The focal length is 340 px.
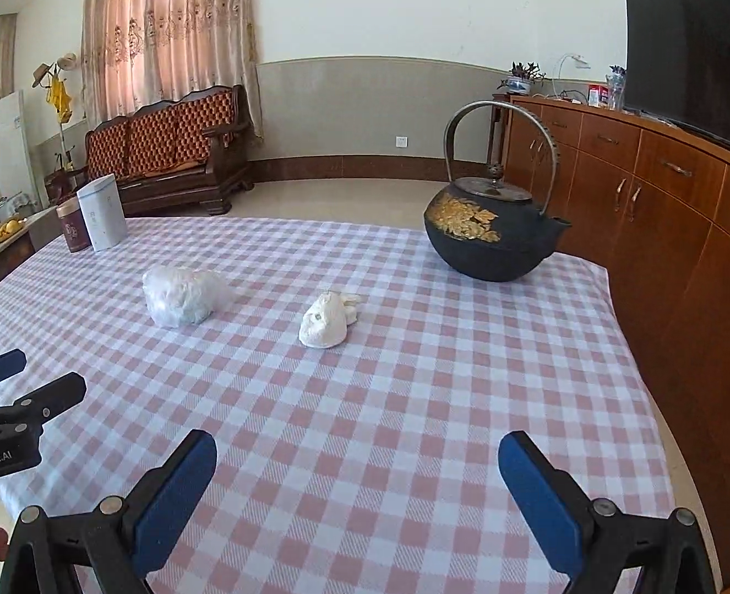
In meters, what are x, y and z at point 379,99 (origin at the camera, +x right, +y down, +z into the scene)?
(0.111, -1.437, 2.152)

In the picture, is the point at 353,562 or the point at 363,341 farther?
the point at 363,341

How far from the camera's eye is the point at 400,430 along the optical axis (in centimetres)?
19.9

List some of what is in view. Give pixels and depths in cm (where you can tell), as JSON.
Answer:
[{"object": "black iron teapot", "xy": [491, 236], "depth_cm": 30.1}, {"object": "sofa", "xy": [172, 148], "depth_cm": 209.6}, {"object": "wooden sideboard", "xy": [684, 220]}]

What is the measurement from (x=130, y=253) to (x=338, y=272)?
1.181 feet

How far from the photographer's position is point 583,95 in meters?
1.33

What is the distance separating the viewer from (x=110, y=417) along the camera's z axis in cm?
19.5

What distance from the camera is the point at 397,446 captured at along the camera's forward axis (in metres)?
0.19

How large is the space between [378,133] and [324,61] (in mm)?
692

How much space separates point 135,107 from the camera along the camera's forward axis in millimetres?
2023

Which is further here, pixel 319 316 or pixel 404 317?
pixel 404 317

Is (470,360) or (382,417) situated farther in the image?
(470,360)

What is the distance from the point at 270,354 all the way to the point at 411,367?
11.1 centimetres

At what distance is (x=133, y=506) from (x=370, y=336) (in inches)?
9.08

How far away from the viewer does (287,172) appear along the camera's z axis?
2467 mm

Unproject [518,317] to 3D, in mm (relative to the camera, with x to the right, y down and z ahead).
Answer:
(145, 17, 296)

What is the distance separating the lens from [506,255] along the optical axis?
1.001 ft

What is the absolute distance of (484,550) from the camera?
0.426ft
